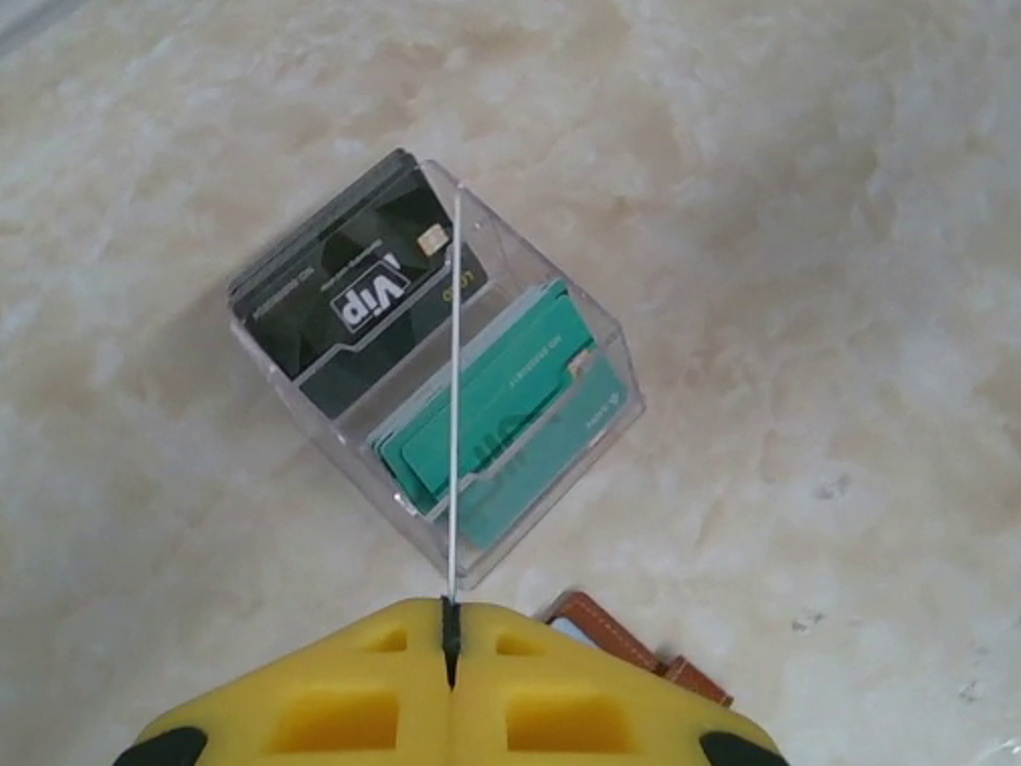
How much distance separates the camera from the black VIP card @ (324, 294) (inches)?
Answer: 11.3 in
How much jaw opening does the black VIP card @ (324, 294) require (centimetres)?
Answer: 8.6 cm
